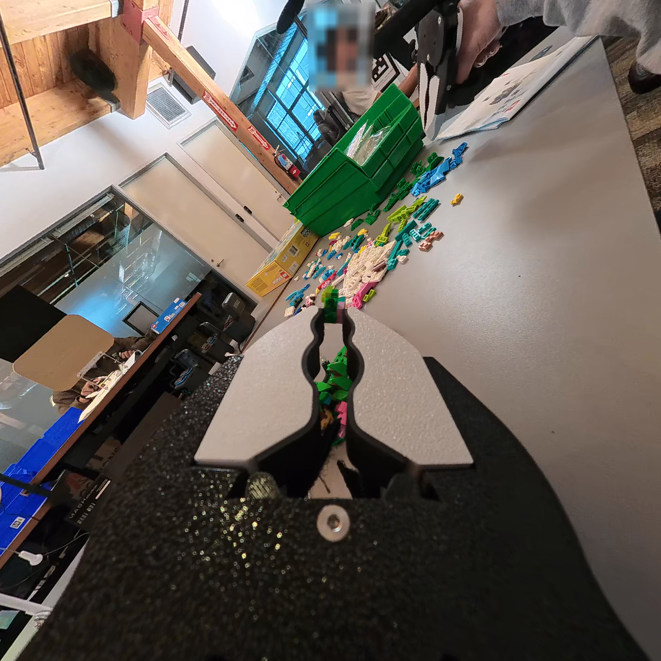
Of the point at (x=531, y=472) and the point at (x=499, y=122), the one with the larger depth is the point at (x=499, y=122).
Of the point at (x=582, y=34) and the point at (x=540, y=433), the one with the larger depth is the point at (x=582, y=34).
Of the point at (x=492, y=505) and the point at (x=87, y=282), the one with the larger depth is the point at (x=87, y=282).
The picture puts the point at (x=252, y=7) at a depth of 369.9 centimetres.
